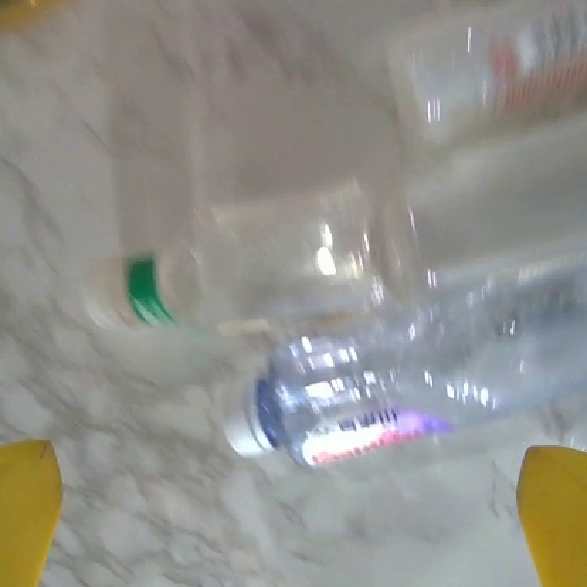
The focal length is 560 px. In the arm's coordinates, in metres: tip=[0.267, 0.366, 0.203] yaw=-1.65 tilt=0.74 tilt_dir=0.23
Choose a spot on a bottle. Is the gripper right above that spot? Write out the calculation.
Bottle: pixel (479, 356)
Going straight down, the gripper lands at: (388, 437)
Error right in the picture: about 0.039 m
Error up in the picture: about 0.034 m
Picture right, in the arm's axes = (cos(yaw), sin(yaw)) = (cos(-1.65), sin(-1.65)) = (-0.079, -0.997)
Picture up, in the arm's axes = (-sin(yaw), cos(yaw)) = (0.997, -0.079)
Move = error right * picture right + error up * picture up = 0.039 * (-0.079, -0.997) + 0.034 * (0.997, -0.079) = (0.031, -0.042) m
Target = tip + move = (0.267, 0.366) + (0.031, -0.042) = (0.298, 0.324) m
Length of the move = sqrt(0.031^2 + (-0.042)^2) = 0.052 m
Lined up (within 0.02 m)? 0.052 >= 0.02, so no
